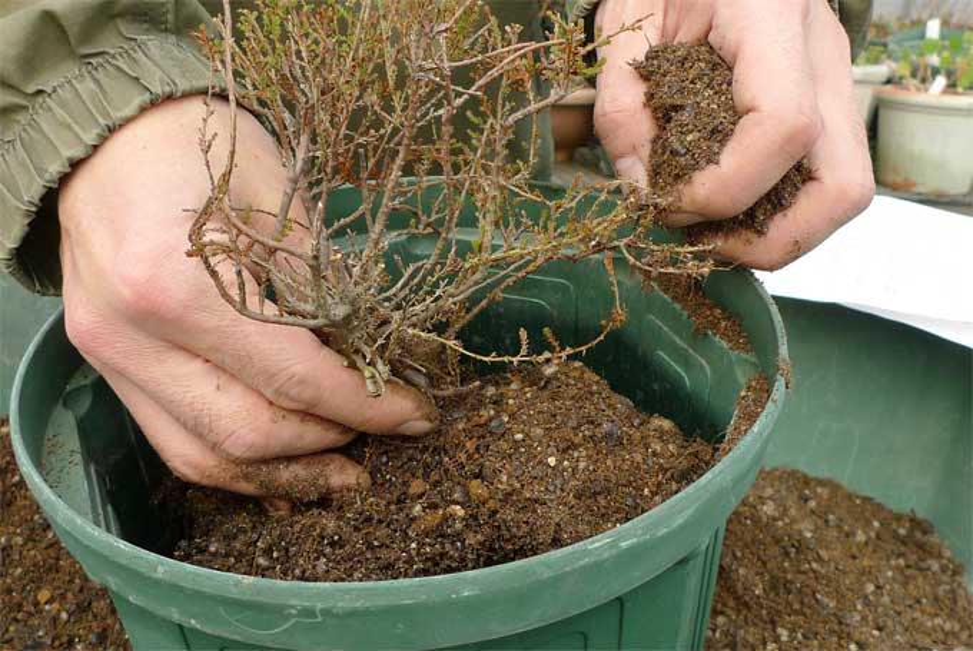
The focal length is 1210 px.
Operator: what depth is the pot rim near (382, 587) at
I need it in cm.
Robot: 40.3 centimetres
